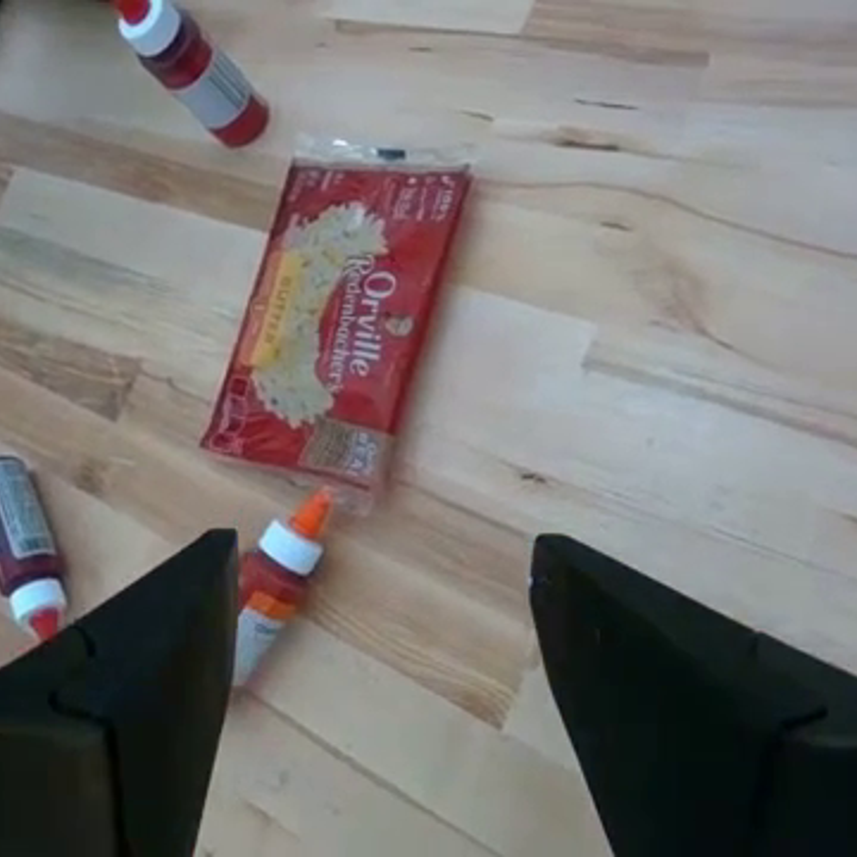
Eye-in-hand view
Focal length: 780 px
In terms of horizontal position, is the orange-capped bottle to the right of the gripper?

no

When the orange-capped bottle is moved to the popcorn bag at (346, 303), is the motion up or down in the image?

up

